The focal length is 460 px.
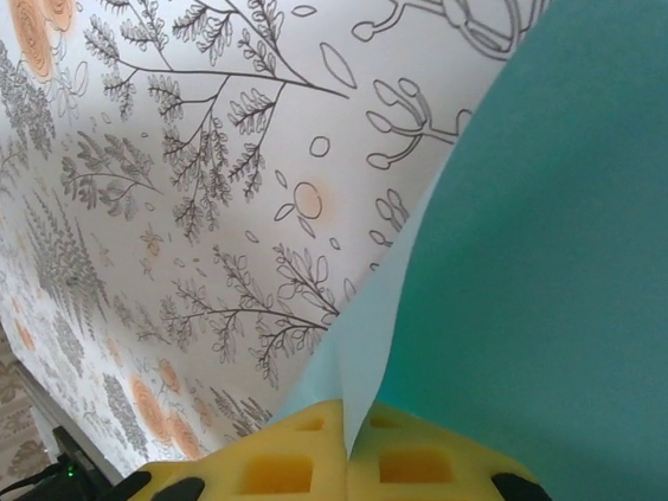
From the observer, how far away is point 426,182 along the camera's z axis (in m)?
0.082

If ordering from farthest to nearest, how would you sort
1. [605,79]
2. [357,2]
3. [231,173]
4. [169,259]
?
[169,259]
[231,173]
[357,2]
[605,79]

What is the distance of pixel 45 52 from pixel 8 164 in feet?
0.475

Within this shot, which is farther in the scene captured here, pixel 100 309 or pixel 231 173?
pixel 100 309

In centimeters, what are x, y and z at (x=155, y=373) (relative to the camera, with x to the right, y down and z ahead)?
(-8.7, 6.0, 22.6)

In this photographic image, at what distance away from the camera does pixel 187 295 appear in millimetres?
170

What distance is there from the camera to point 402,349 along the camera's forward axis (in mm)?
92

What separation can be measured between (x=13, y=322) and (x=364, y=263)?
1.923ft

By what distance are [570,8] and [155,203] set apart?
0.142 m

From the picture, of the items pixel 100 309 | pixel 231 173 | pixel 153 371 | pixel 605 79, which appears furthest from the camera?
pixel 100 309

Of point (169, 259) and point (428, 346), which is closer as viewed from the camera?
point (428, 346)

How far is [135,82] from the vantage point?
145 mm

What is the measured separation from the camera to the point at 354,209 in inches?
3.82

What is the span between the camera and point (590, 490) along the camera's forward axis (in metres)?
0.077

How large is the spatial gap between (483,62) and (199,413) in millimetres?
185

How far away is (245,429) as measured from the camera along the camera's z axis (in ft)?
0.569

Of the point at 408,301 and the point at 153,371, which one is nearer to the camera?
the point at 408,301

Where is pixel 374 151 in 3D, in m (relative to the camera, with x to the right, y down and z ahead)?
(0.008, -0.019, 0.088)

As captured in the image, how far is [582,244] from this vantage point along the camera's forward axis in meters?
0.065

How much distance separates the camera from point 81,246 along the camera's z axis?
0.807 ft

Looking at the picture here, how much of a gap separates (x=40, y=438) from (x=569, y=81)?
89.5 cm

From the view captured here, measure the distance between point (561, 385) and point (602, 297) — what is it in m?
0.017

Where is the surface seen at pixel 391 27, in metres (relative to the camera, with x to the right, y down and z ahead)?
(0.010, -0.038, 0.077)
